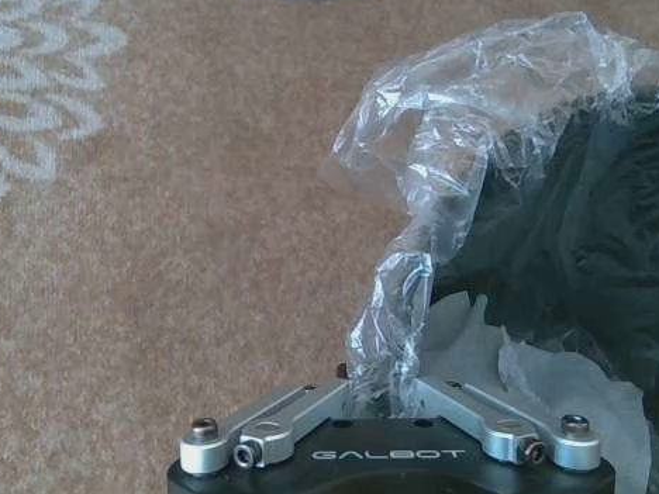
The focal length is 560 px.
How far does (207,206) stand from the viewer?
1.541 feet

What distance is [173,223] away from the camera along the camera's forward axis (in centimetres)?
45.7

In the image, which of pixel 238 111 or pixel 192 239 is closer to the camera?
pixel 192 239

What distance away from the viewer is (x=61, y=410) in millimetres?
384

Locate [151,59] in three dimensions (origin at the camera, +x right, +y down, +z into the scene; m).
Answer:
(-0.167, -0.176, 0.521)

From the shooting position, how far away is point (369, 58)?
0.57m

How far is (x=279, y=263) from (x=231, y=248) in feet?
0.14

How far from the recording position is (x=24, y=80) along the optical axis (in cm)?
48.6

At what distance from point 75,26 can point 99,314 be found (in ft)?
0.94

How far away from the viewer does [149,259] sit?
44.1 cm

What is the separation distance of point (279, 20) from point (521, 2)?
0.996ft

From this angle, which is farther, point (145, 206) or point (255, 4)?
point (255, 4)

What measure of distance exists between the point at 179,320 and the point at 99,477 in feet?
0.39

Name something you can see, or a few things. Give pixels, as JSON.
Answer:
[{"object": "liner bag", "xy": [451, 165]}]

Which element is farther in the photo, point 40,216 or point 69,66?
point 69,66

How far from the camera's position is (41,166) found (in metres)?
0.46

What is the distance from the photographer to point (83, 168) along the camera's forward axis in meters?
0.46

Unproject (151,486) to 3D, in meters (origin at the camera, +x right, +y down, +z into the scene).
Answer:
(-0.120, 0.162, 0.376)
